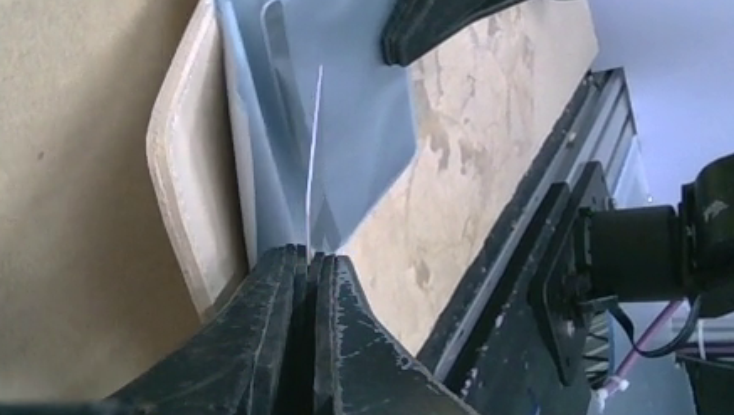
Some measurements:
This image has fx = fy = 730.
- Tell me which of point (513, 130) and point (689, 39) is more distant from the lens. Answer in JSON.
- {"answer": "point (689, 39)"}
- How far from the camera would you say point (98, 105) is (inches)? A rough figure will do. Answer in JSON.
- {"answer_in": 7}
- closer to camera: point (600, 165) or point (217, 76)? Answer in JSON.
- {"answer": "point (217, 76)"}
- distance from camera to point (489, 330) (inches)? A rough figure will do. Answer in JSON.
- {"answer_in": 15}
